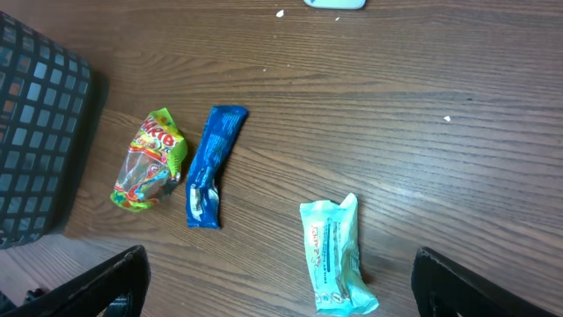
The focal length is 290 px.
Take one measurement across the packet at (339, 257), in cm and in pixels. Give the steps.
Real size ≈ 5.7 cm
Edge pixels: (308, 264), (358, 253)
Size in pixels = √((358 − 308)² + (264 − 253)²) = 51 px
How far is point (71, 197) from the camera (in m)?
0.548
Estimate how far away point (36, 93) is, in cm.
44.6
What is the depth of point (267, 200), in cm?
38.4
